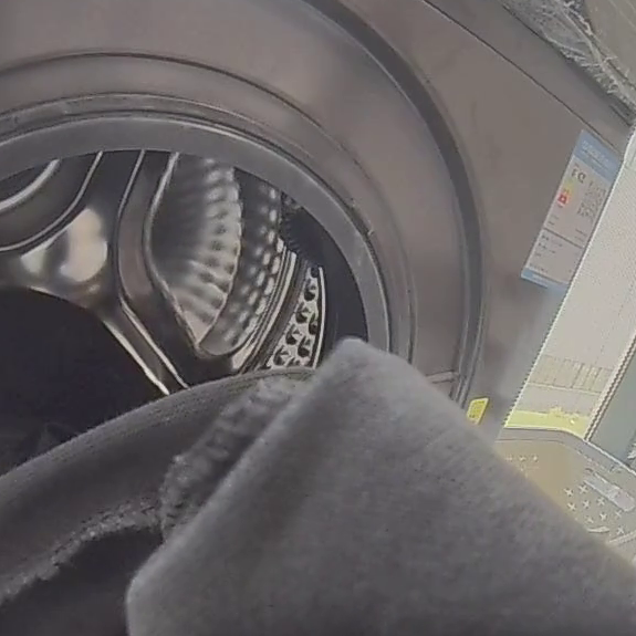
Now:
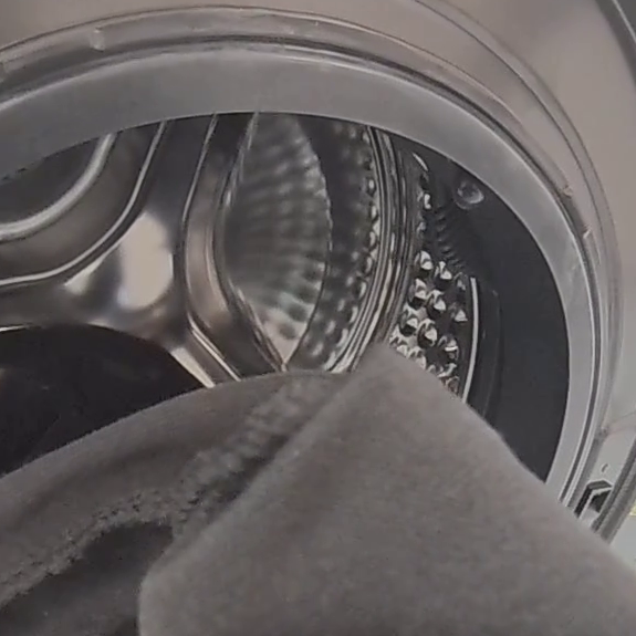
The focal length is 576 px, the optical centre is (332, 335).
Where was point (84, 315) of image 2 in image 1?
[32, 283]
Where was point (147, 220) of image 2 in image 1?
[89, 214]
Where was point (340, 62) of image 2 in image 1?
[198, 124]
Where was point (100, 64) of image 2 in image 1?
[67, 121]
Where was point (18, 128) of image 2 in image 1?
[20, 151]
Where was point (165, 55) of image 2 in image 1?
[100, 118]
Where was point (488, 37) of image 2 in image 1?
[296, 108]
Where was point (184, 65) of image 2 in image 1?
[110, 124]
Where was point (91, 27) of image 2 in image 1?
[62, 101]
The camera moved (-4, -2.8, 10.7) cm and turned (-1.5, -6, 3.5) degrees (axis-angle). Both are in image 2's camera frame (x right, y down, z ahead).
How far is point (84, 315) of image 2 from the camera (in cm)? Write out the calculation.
In image 1: (32, 283)
Lens distortion: too large to triangulate
Estimated depth ≈ 40.8 cm
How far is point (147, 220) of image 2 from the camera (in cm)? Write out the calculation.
In image 1: (89, 214)
Lens distortion: too large to triangulate
Estimated depth ≈ 40.3 cm
